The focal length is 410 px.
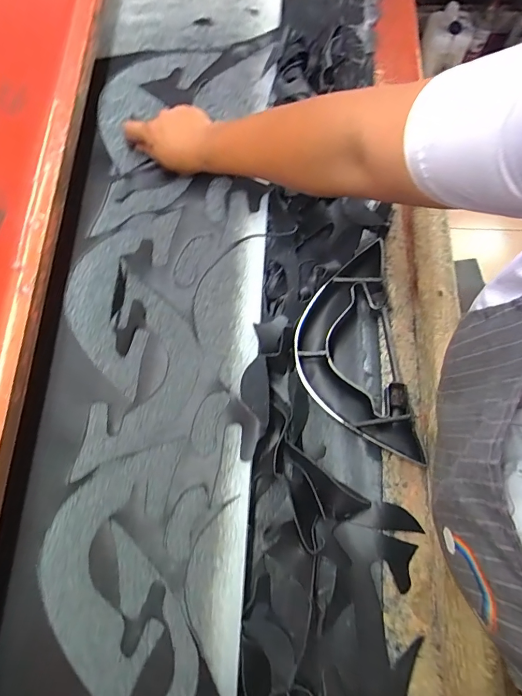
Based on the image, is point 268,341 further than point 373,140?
Yes

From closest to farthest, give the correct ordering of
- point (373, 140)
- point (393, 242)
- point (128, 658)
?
point (373, 140) < point (128, 658) < point (393, 242)

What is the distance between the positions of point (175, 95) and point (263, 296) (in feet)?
1.121

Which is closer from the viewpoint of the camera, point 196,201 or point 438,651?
point 438,651

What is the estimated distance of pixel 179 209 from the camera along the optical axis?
0.536 m

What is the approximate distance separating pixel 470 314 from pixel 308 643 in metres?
0.345

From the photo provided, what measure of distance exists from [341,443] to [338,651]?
199 millimetres

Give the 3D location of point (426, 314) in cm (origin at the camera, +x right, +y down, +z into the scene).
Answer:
(19.4, -4.0, 48.1)

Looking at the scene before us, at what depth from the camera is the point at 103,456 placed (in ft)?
1.446

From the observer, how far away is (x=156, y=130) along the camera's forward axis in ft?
1.665

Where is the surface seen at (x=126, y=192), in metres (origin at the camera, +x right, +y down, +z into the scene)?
(-0.180, -0.207, 0.547)

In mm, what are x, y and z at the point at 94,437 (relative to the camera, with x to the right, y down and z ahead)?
(-184, 99, 452)

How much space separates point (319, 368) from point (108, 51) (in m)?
0.582

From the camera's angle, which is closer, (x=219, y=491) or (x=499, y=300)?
(x=499, y=300)

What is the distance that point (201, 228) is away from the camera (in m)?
0.525

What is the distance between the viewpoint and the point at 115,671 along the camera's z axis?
15.07 inches

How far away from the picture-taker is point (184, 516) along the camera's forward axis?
42.5 centimetres

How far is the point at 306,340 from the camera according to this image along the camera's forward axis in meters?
0.506

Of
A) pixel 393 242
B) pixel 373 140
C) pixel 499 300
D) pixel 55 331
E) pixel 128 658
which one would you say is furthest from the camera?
pixel 393 242

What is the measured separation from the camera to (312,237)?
550mm

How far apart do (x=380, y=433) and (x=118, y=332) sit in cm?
32.0

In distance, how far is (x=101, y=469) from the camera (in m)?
0.437

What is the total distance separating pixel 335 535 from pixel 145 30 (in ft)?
2.522
